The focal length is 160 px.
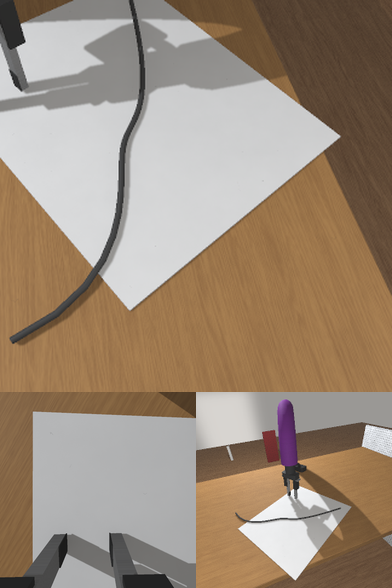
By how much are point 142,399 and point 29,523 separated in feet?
0.48

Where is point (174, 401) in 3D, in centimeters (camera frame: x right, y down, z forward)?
(6.4, -7.4, 13.4)

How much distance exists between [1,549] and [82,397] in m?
0.15

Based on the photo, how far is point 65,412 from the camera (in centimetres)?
13.7

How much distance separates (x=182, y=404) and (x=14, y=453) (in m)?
0.15

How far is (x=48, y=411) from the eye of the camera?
137 millimetres

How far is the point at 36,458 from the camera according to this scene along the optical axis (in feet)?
0.45

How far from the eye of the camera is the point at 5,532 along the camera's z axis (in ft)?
0.48

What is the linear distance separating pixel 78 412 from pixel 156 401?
66mm

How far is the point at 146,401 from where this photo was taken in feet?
0.44

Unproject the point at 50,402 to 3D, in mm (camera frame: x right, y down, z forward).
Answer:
(-40, -74, 136)

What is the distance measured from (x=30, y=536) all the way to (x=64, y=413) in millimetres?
112

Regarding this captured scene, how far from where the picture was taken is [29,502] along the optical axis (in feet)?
0.47

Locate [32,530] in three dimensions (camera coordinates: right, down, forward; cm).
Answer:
(-5.9, 3.7, 14.7)

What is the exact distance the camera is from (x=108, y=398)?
0.443 ft

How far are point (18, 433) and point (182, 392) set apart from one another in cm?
14.2

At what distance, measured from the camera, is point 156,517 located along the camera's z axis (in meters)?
0.14

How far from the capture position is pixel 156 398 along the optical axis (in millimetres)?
134
